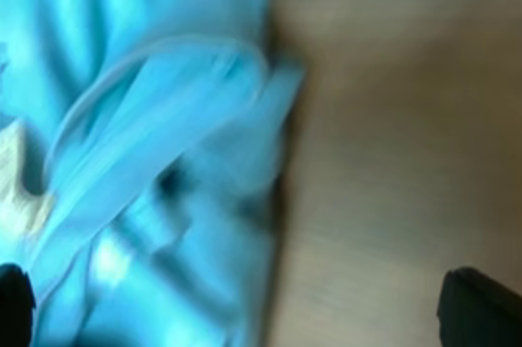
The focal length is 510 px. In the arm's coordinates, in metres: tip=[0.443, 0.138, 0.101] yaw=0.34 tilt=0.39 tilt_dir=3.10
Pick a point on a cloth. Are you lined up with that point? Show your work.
Cloth: at (77, 91)
Where the gripper would land: (336, 125)
Offset right in the image ≈ -0.093 m
Offset up in the image ≈ 0.012 m
Image right, in the arm's axes = (cos(yaw), sin(yaw)) = (cos(0.34), sin(0.34)) = (0.943, 0.333)
Image up, in the arm's axes = (-sin(yaw), cos(yaw)) = (-0.333, 0.943)
Move = offset right * image right + offset up * image up = -0.093 * (0.943, 0.333) + 0.012 * (-0.333, 0.943) = (-0.092, -0.020) m
New position = tip + move = (0.443, 0.138) + (-0.092, -0.020) = (0.351, 0.118) m
Distance to move = sqrt((-0.092)^2 + (-0.020)^2) = 0.094 m
Lined up (within 0.02 m)? 0.094 >= 0.02, so no
